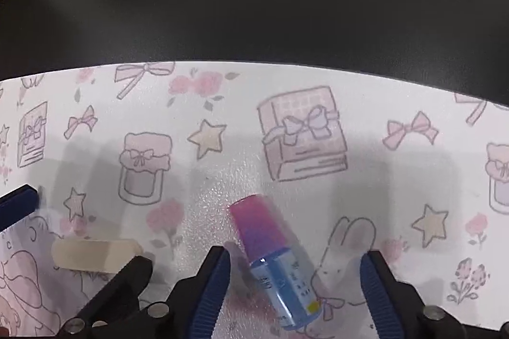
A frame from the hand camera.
If the small bottle near (274, 258) and the strip exchange spots in this image, where does the strip sit relative to the small bottle near (274, 258), right or left?
Right

If a laser dot intended for the small bottle near (274, 258) fell on the strip, would the dot be off to the left or right of where it should be?
Left

